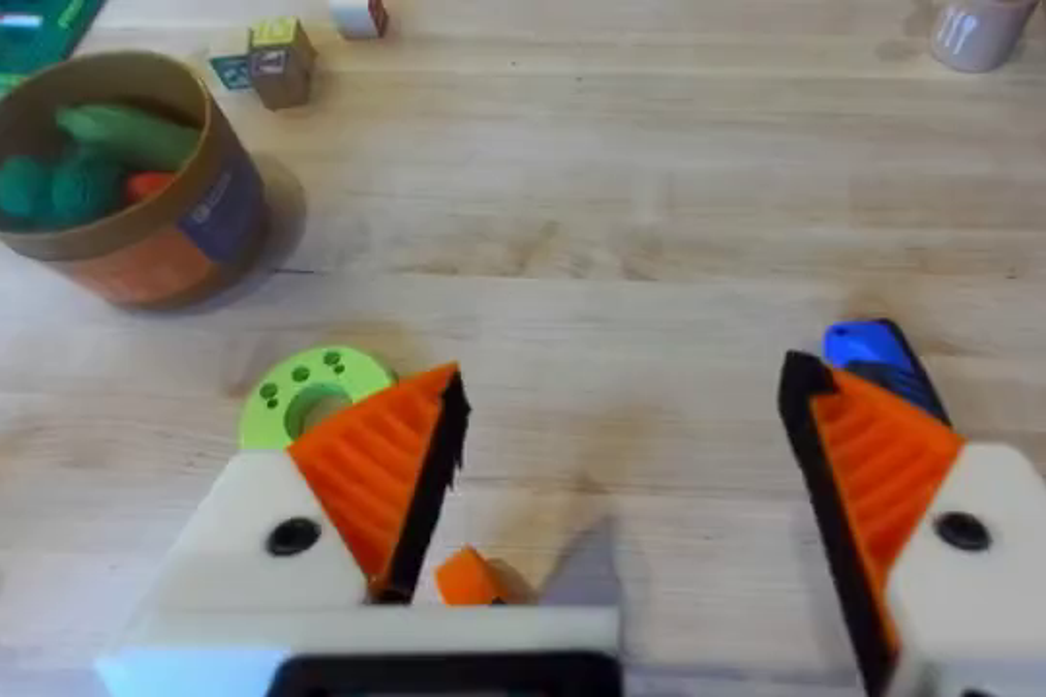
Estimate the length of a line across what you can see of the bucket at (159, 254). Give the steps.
True size ≈ 15.5 cm
Edge pixels: (124, 53), (124, 304)
Apparent size = 304 − 53 = 251 px
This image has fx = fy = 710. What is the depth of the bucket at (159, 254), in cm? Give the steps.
Depth = focal length × true size ÷ apparent size = 710 × 15.5 ÷ 251 = 43.8 cm
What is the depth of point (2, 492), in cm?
40.7
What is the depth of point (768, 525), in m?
0.386
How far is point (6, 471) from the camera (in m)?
0.413
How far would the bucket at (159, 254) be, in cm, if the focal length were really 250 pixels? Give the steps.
Depth = focal length × true size ÷ apparent size = 250 × 15.5 ÷ 251 = 15.4 cm
